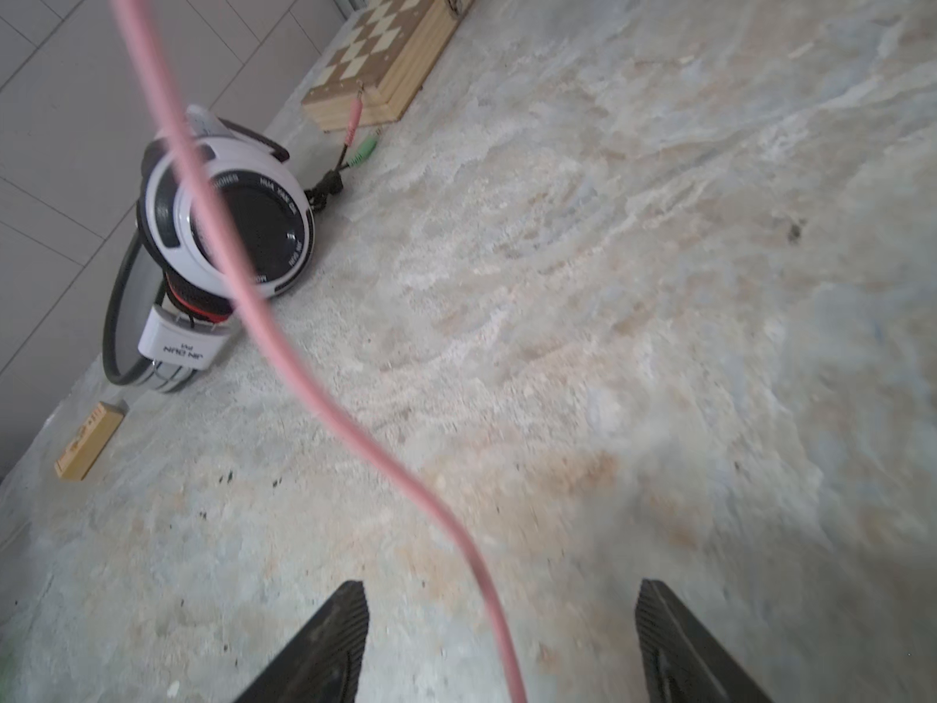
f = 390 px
What's the spacing between the jaw tips and the small wooden block at x=103, y=423? Answer in a sentence. -> Right now, the small wooden block at x=103, y=423 is 423 mm from the gripper tips.
What's the straight-line gap from fingertip to the chessboard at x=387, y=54? Answer in a sentence. -> From the end effector fingertips to the chessboard it is 397 mm.
